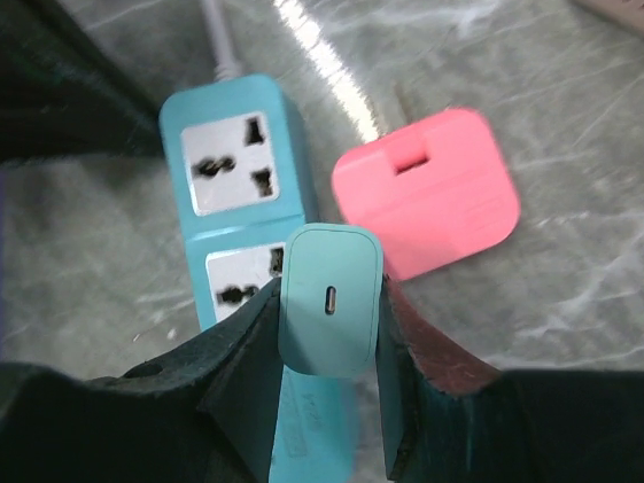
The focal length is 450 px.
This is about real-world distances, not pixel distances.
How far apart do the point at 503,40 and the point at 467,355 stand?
0.493 ft

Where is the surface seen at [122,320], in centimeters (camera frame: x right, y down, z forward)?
(-9.3, 3.7, 21.5)

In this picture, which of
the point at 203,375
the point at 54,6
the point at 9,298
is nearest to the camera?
the point at 203,375

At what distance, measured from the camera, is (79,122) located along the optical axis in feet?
0.546

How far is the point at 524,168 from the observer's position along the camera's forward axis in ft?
0.597

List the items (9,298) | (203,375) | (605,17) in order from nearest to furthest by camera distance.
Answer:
(203,375)
(605,17)
(9,298)

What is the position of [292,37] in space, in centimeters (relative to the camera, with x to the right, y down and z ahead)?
(-1.3, -8.9, 19.5)

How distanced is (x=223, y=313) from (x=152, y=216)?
6.6cm

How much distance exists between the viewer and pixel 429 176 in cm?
17.3

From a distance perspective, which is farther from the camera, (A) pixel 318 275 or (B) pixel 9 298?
(B) pixel 9 298

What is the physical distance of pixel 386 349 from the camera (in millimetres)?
110

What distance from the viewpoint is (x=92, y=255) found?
0.708ft

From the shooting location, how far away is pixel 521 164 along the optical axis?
0.182 meters

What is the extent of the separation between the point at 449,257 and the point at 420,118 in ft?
0.199

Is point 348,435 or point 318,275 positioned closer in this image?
point 318,275

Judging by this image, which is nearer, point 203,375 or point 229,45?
point 203,375

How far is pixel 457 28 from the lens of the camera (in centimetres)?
18.3

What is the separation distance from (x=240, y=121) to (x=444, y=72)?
8.7 cm

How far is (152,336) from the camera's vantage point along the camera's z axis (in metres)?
0.213

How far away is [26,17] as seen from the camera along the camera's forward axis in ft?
0.445

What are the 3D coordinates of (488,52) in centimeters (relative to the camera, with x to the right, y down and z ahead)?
(6.9, -7.9, 18.2)

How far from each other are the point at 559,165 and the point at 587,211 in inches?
0.87

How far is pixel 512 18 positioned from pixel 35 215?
23.2 centimetres
